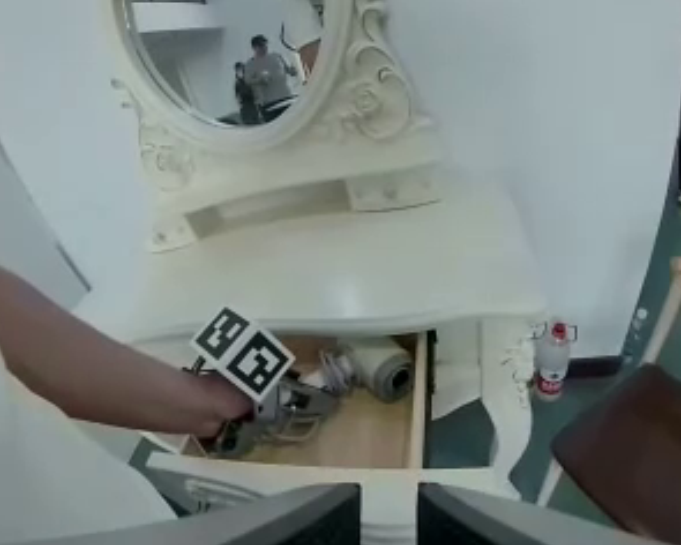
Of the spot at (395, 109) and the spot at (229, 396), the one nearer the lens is the spot at (229, 396).
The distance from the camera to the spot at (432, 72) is 631 millimeters.
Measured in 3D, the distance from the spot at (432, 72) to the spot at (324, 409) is 637 millimeters.
